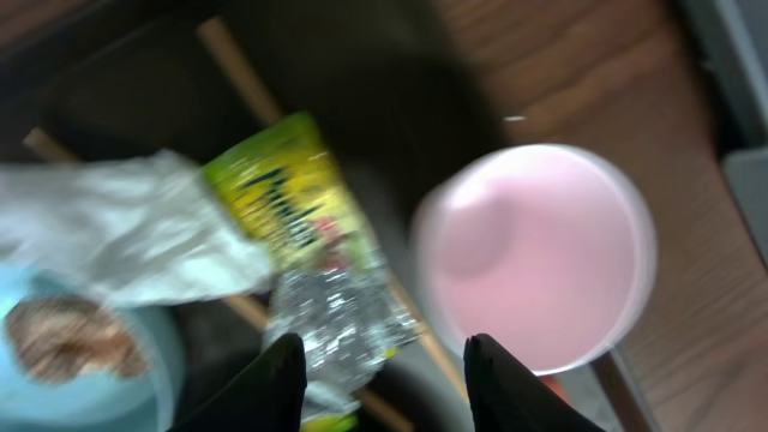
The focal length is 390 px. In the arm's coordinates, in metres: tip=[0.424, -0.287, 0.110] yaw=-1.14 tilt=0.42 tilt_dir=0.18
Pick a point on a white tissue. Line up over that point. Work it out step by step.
White tissue: at (121, 223)
Spot straight below the gripper: (363, 277)
Offset right in the image ≈ -0.099 m
Offset up in the image ≈ 0.027 m
Image right, in the arm's axes = (cos(yaw), sin(yaw)) = (cos(-1.14), sin(-1.14)) = (0.418, -0.909)
Image up, in the arm's axes = (-sin(yaw), cos(yaw)) = (0.909, 0.418)
Move = offset right · image right + offset up · image up = -0.099 · (0.418, -0.909) + 0.027 · (0.909, 0.418) = (-0.017, 0.101) m
Goal = tip + move = (0.424, -0.287) + (-0.017, 0.101) = (0.407, -0.186) m
Distance to move = √((-0.017)² + 0.101²) = 0.102 m
Already lined up (within 0.02 m)? 0.102 ≥ 0.02, so no
